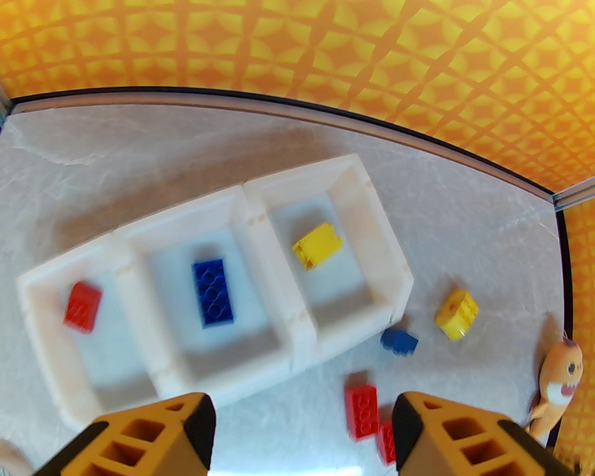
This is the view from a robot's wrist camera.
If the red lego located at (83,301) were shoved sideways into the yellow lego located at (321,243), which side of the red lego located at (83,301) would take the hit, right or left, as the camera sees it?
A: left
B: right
B
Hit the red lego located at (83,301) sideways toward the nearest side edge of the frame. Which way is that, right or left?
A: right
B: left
B
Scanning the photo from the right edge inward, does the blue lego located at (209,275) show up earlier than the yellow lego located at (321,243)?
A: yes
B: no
B
